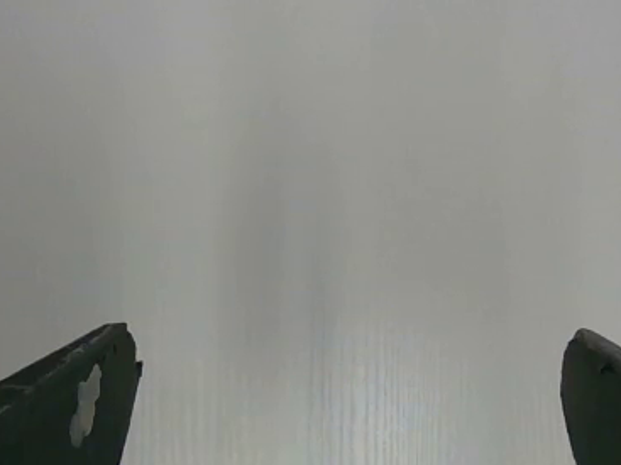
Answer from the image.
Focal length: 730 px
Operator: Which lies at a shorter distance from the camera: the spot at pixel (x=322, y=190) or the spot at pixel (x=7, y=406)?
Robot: the spot at pixel (x=7, y=406)
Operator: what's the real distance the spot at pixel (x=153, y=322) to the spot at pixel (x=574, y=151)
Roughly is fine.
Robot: approx. 9 inches
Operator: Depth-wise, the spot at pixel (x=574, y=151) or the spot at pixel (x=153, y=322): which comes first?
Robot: the spot at pixel (x=153, y=322)
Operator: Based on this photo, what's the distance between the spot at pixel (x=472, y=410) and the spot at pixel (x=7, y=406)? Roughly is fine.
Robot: approx. 10 inches
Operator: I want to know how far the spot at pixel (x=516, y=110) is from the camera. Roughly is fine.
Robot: approx. 14 inches
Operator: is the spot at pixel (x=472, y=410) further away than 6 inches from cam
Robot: yes
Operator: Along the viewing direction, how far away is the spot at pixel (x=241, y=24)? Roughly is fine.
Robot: approx. 13 inches
